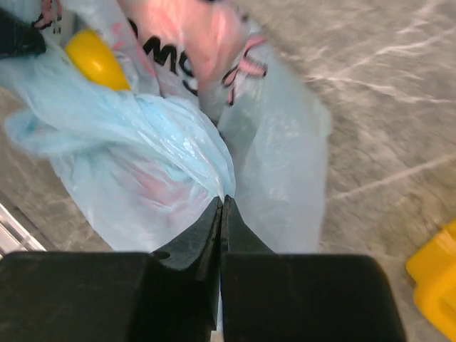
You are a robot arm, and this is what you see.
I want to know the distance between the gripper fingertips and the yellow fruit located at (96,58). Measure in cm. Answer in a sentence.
From the fingertips, the distance to the yellow fruit located at (96,58) comes to 13.0 centimeters.
